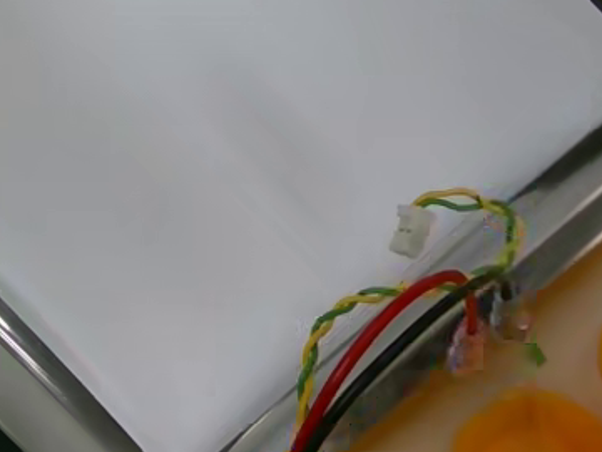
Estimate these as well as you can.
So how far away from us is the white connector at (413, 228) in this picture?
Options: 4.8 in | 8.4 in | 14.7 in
8.4 in
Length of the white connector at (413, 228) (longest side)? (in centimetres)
1.5 cm
